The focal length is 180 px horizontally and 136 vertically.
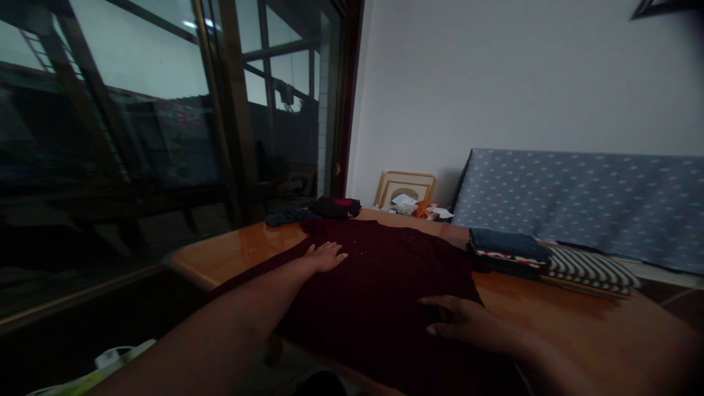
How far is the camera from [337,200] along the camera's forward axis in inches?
33.88

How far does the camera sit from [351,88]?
128.2cm

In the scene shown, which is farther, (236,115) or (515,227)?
(515,227)

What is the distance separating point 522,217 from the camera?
47.41 inches

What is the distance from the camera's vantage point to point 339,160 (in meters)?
1.517

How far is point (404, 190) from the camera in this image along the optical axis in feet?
5.335

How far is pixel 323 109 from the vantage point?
145.1 centimetres

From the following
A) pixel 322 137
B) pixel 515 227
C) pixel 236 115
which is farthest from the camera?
pixel 322 137

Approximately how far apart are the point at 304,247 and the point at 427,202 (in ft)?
3.959

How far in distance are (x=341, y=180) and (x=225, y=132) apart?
36.64 inches

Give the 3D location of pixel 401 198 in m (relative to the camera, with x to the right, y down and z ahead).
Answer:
(0.432, -0.055, 1.574)

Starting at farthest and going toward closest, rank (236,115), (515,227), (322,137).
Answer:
(322,137) > (515,227) > (236,115)

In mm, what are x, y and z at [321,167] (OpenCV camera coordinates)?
(-305, -451, 1647)

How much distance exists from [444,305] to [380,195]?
58.42 inches

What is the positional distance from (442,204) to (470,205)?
0.700 ft

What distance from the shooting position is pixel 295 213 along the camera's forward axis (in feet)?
2.667

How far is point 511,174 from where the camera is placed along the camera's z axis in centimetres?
113.3

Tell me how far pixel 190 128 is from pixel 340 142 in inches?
60.81

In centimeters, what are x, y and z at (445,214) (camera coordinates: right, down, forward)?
(69.2, 11.6, 132.4)

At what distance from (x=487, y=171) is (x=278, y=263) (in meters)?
1.388

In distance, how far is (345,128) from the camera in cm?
140.9

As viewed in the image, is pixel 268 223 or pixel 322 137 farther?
pixel 322 137
